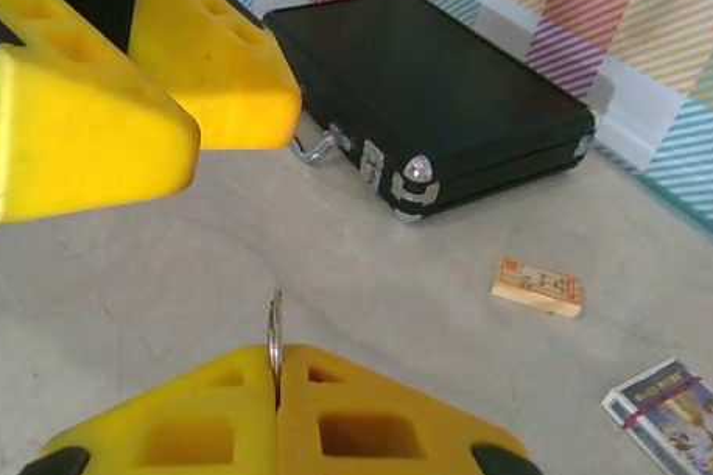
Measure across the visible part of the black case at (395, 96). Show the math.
Physical size ≈ 30.7 cm
Opposite edges: (270, 13), (523, 181)
Apparent size = √((523 − 270)² + (181 − 13)²) = 304 px
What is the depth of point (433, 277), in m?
0.46
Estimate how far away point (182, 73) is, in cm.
16.2
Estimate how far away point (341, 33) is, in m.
0.63
